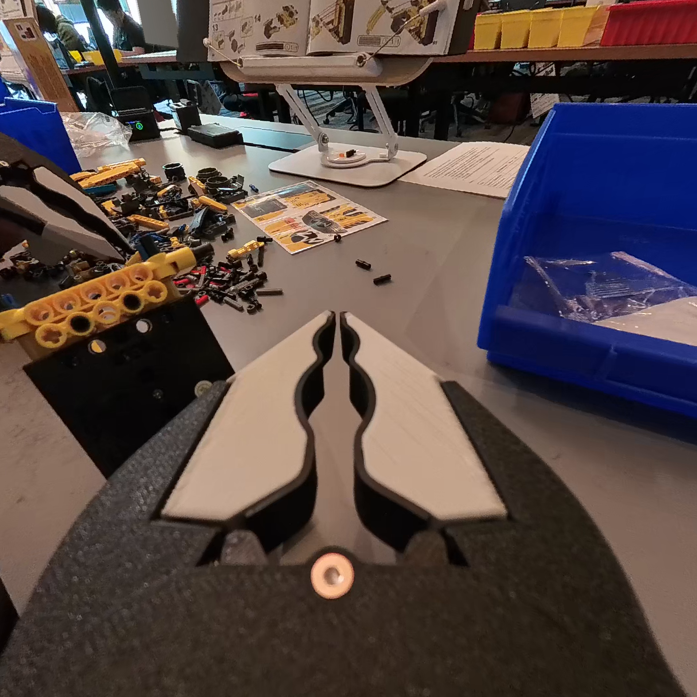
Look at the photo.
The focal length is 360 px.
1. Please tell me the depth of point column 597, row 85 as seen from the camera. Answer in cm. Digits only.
135.2
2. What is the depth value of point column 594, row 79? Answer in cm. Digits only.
134.5
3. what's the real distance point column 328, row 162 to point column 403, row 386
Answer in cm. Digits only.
56.1
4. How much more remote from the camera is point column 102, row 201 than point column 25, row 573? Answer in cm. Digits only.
37.4
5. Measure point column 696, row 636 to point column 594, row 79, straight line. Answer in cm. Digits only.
181.0
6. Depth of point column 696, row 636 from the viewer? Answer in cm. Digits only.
13.6
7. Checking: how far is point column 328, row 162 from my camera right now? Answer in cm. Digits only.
56.5
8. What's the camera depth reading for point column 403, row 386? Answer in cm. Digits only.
9.5
